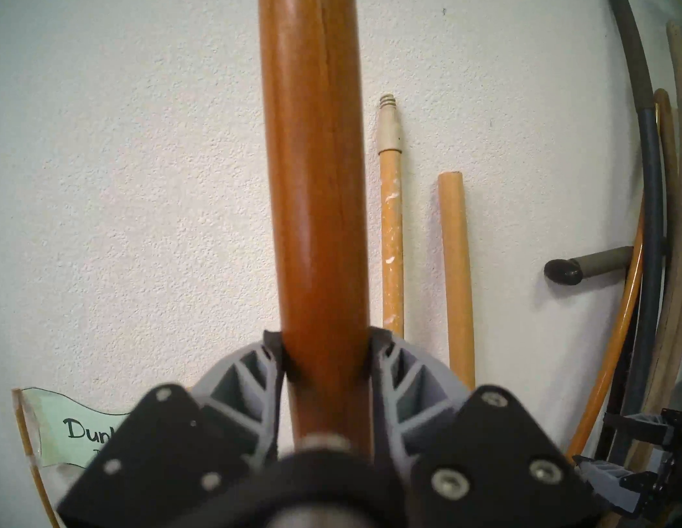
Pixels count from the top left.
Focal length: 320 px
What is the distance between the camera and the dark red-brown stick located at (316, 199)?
It's roughly 9.2 cm from the lens.
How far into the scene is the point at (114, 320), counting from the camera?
About 36.0 cm from the camera.
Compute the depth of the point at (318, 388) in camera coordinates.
It's roughly 11.5 cm from the lens.
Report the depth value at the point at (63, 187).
31.6 cm or so.
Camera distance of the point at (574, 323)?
Around 50.1 cm.
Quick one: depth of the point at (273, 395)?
The depth is 8.6 cm.
